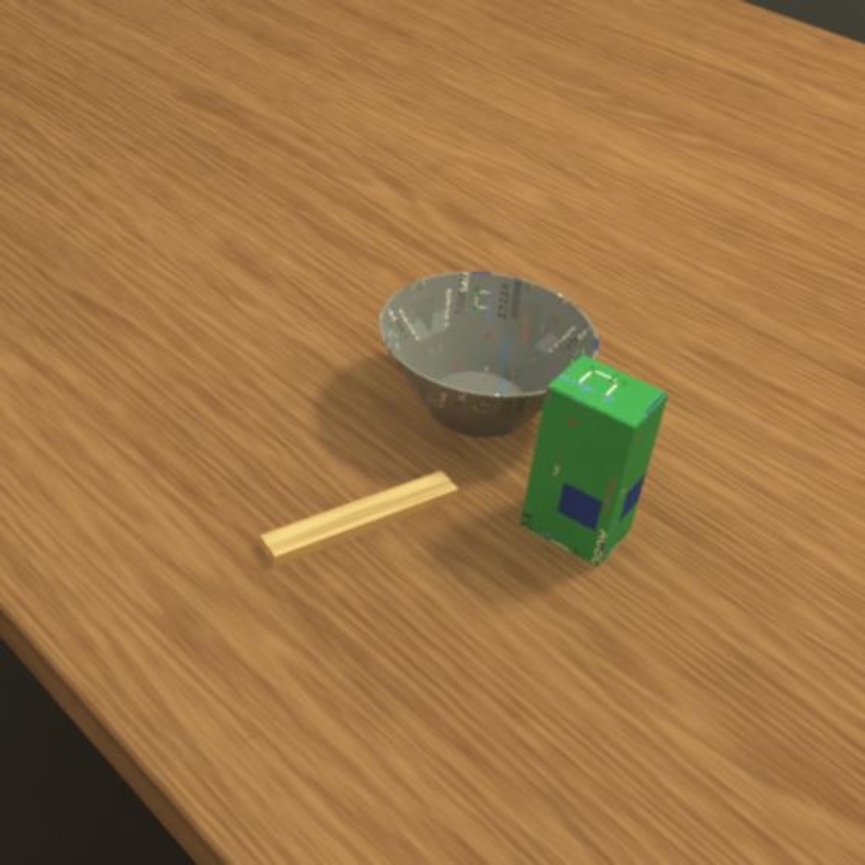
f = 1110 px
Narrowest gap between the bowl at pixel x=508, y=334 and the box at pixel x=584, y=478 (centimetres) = 2.0
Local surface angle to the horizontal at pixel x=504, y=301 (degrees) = 61
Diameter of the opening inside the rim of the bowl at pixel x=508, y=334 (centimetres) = 11.9
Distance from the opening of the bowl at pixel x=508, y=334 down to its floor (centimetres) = 5.1
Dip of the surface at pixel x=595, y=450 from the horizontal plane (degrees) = 90
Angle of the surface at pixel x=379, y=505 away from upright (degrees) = 90
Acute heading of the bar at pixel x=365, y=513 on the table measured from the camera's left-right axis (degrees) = 33
